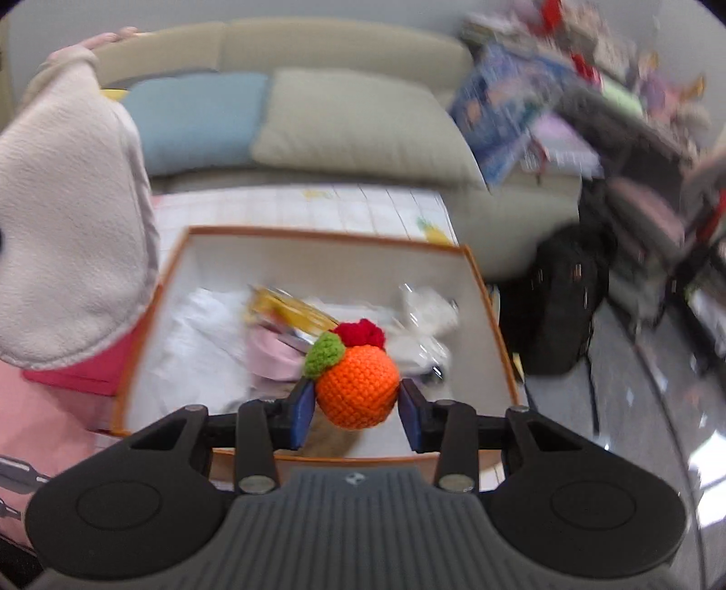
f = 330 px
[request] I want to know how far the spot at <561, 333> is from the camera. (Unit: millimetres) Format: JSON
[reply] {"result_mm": 752}
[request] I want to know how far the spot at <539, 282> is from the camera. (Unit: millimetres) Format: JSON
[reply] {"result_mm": 715}
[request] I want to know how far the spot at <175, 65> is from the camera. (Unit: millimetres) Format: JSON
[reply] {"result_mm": 861}
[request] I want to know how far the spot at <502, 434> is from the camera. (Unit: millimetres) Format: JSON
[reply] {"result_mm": 85}
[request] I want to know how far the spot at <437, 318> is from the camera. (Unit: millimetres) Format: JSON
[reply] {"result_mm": 344}
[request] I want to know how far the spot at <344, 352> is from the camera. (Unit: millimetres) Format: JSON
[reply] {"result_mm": 140}
